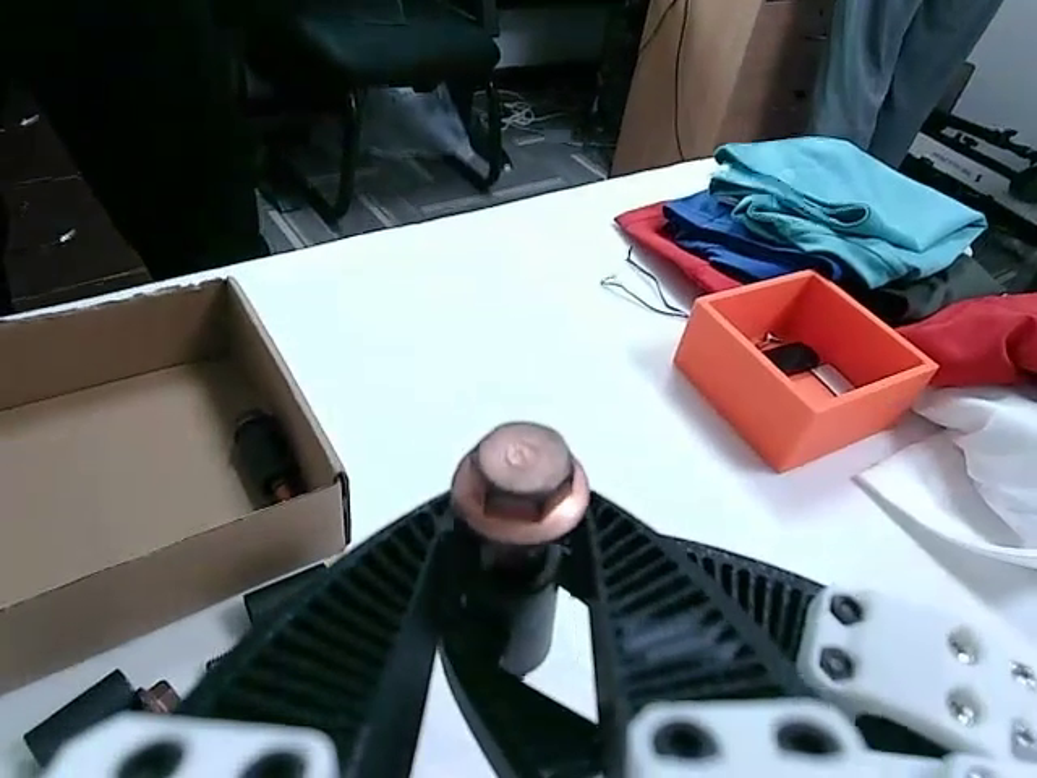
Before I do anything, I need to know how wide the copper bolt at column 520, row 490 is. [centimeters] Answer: 2.1 cm
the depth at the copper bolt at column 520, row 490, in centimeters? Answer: 11.7 cm
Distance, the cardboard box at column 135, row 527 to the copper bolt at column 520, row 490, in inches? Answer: 10.8 in
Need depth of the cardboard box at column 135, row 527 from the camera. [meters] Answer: 0.326 m
